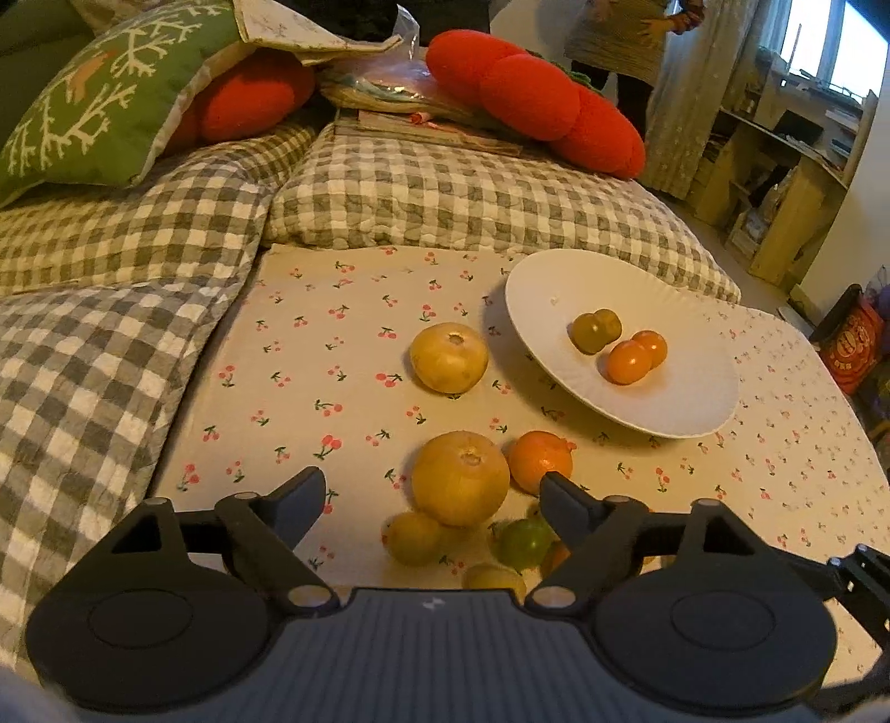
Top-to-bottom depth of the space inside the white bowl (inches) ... 1.4
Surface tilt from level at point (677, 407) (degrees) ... 29
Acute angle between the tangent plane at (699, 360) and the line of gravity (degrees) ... 58
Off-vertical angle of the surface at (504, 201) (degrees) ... 54
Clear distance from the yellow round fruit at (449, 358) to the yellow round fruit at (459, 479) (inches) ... 2.1
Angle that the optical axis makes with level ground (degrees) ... 45
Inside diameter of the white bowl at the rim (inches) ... 7.7
